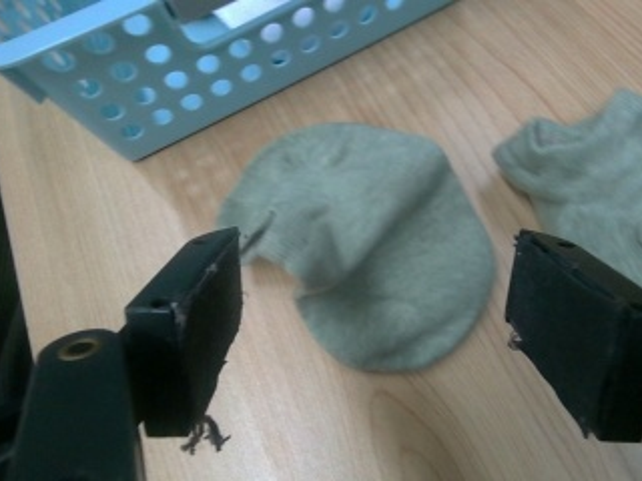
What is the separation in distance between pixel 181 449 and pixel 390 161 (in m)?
0.135

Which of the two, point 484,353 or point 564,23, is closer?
point 484,353

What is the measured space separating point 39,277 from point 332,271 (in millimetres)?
146

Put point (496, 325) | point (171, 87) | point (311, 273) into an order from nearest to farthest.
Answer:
point (311, 273) → point (496, 325) → point (171, 87)

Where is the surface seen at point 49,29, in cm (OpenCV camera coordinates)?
(-8.6, -6.7, 14.0)

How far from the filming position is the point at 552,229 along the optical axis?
0.161 meters

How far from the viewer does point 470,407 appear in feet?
0.514

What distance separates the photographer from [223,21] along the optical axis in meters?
0.172

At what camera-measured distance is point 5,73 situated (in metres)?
0.146

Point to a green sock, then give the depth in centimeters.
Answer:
(380, 241), 15.7 centimeters

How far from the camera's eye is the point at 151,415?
0.235 ft

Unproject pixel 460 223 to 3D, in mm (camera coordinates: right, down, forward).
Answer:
(55, -7, 170)

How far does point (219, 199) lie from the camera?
0.668ft

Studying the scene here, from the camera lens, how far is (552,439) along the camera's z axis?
14.9cm

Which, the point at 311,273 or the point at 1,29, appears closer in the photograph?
the point at 311,273

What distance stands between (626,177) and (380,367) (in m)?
0.111

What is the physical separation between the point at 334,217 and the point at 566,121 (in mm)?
119

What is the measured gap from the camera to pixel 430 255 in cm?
16.6
